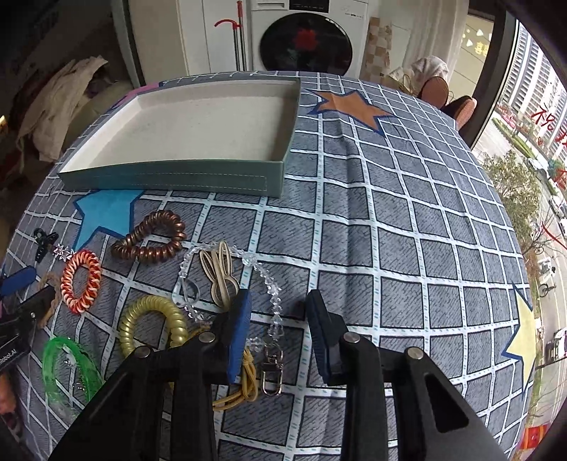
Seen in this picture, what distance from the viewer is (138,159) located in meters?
0.198

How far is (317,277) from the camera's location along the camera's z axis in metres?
0.135

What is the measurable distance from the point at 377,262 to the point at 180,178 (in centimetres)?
16.1

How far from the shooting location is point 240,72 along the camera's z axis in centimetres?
34.7

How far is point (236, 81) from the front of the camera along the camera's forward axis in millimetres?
251

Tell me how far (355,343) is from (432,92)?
2.830 ft

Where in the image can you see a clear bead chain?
[273, 301]

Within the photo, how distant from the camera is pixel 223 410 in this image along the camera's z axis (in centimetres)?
9.4

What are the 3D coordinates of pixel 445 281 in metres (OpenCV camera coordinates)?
(0.132, 0.031, 0.132)

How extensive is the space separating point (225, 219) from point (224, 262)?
36 millimetres

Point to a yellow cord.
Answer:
(245, 387)

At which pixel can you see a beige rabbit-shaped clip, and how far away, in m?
[220,273], 0.136 m

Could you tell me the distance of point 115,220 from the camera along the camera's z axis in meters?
0.158

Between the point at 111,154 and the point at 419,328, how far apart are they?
0.375 metres

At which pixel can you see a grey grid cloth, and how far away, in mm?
(390, 248), 146 mm

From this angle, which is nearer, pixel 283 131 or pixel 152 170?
pixel 152 170

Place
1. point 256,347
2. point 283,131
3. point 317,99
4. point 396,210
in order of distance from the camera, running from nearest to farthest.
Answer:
point 256,347 < point 396,210 < point 283,131 < point 317,99

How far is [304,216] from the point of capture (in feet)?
0.524

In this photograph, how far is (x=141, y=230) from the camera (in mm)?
143

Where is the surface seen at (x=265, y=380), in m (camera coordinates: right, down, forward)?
(-0.007, 0.077, 0.104)

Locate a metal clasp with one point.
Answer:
(273, 372)

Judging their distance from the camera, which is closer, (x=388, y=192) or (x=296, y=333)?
(x=296, y=333)
